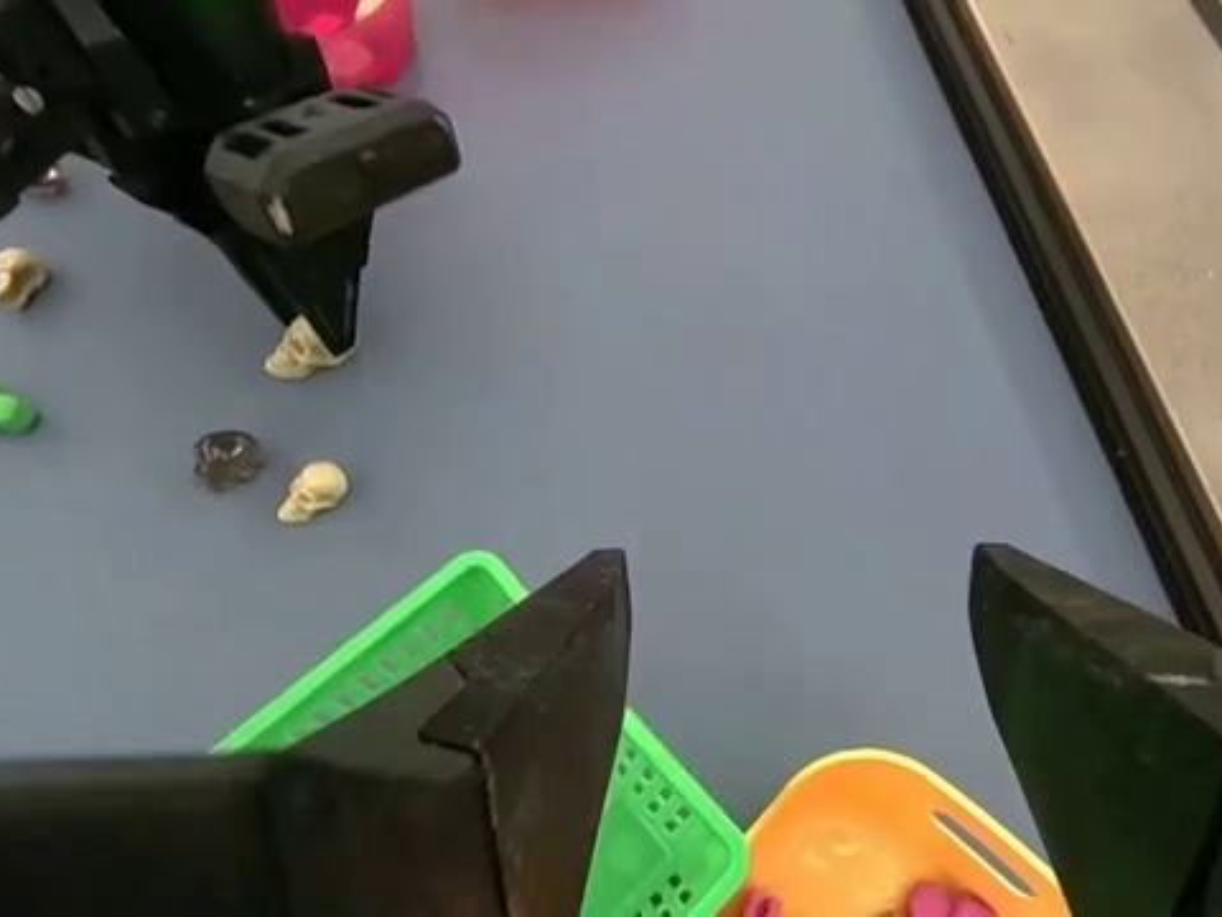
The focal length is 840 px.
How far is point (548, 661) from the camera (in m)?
0.07
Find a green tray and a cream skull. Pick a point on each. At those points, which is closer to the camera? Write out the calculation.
Green tray: at (668, 854), depth ≈ 24.8 cm
Cream skull: at (319, 487), depth ≈ 28.1 cm
Depths: 24.8 < 28.1
Closer to the camera: green tray
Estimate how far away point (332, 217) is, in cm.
20.5
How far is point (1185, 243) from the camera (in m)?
1.40
